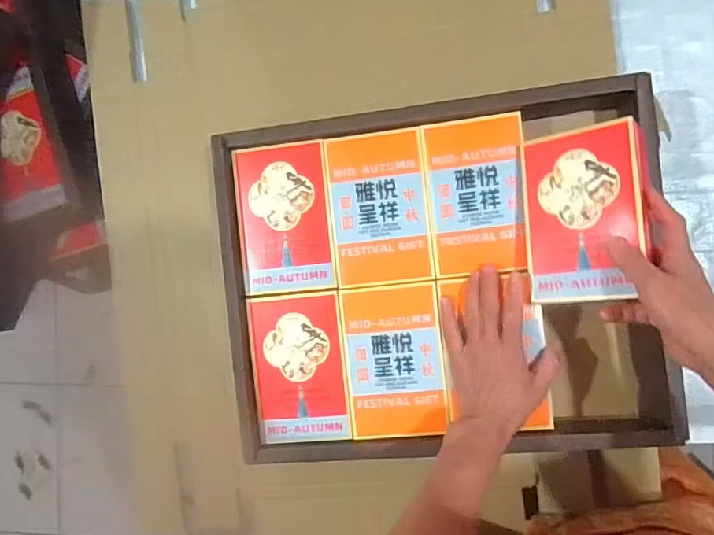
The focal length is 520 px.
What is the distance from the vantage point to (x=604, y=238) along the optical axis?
424 mm

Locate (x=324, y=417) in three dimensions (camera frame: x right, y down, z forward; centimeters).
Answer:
(-3.2, 15.3, 52.8)

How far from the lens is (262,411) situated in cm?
54.1

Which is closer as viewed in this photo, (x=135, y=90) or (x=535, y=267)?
(x=535, y=267)

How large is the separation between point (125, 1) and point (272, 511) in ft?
2.052

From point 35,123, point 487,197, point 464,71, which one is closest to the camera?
point 487,197

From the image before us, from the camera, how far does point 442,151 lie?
1.647ft

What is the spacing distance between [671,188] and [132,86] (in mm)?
615

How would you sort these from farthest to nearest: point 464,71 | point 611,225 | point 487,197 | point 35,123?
point 35,123 → point 464,71 → point 487,197 → point 611,225

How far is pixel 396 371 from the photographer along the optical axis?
1.677ft

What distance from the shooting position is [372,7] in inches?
22.81

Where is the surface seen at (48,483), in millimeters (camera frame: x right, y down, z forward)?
(-841, 592, 1467)

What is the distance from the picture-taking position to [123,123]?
2.042ft

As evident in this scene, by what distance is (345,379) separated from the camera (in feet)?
1.717

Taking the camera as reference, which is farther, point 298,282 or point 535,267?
point 298,282

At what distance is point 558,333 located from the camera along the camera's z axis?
0.529 m

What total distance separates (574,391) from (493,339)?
13.0 centimetres

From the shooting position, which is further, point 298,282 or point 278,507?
point 278,507

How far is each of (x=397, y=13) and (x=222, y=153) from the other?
0.251 meters

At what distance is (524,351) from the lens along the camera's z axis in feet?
1.584

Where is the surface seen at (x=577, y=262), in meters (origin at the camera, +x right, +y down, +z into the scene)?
(0.192, -0.004, 0.438)

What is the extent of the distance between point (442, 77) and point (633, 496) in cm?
49.4

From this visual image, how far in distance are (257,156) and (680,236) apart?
40.2cm
